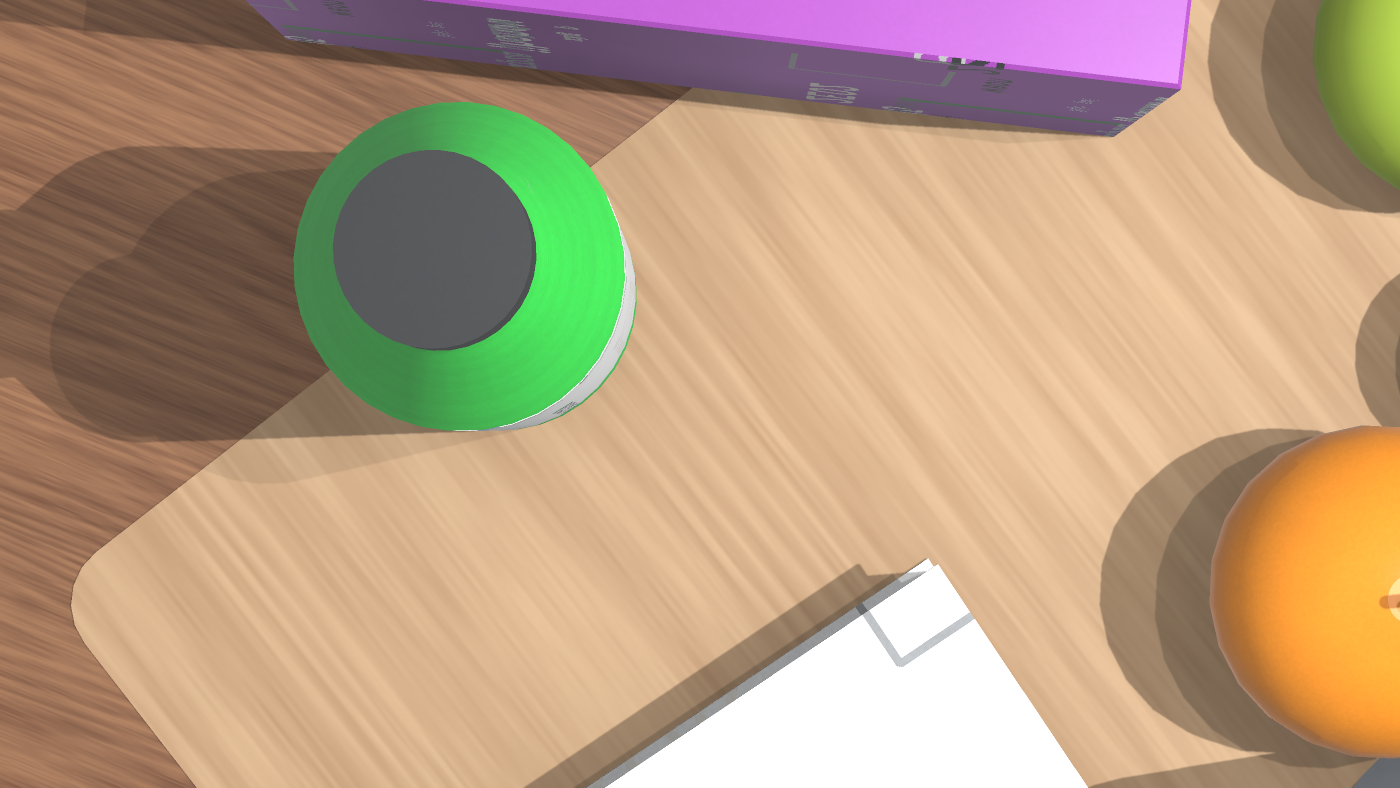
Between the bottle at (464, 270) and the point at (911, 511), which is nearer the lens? The bottle at (464, 270)
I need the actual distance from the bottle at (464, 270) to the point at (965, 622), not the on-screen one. 0.171 m
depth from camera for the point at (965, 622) 0.601 m
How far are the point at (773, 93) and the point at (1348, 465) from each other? 0.136 m
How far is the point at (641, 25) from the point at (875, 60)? 0.043 m
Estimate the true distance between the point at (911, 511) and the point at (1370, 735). 0.103 m
